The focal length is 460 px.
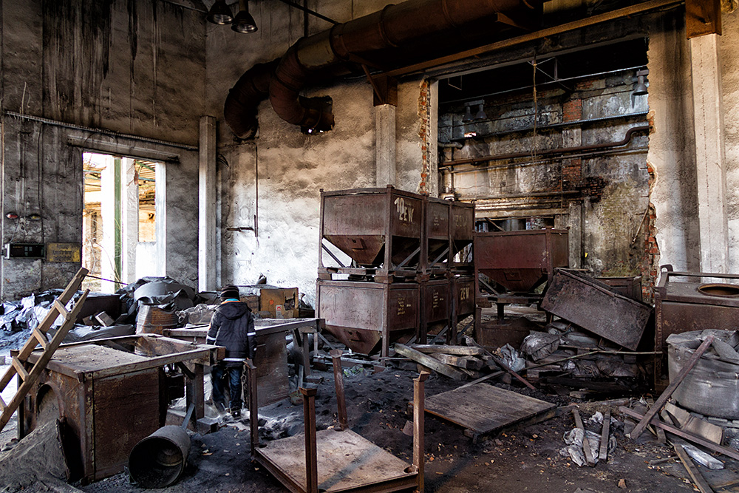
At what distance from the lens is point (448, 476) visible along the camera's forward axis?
141 inches

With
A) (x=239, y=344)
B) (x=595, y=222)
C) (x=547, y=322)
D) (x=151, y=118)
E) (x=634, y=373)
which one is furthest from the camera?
(x=595, y=222)

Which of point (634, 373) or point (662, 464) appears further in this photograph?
point (634, 373)

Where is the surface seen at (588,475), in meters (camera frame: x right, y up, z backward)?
(1.70, -1.77, -3.59)

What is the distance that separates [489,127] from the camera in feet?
48.3

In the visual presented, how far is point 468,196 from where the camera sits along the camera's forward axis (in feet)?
49.2

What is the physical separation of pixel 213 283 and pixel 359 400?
7.29m

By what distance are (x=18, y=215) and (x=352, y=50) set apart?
23.1 feet

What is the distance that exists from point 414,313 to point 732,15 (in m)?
5.94

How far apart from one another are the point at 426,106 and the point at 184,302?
6.08 metres

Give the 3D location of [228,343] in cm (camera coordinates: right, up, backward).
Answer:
(-146, -100, -480)

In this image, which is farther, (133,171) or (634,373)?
(133,171)

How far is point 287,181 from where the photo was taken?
10398 millimetres

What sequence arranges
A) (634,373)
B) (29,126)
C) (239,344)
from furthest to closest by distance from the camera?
(29,126)
(634,373)
(239,344)

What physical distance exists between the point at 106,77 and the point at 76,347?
8.09 m

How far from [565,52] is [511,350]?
191 inches

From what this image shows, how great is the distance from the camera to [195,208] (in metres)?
11.7

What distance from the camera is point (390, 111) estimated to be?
348 inches

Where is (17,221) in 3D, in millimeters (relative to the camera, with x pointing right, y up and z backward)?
(-6736, 481, -8867)

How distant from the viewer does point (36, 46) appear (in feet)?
30.3

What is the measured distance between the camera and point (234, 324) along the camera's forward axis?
16.0 feet

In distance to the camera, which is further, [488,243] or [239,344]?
[488,243]

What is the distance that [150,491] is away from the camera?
3.27m
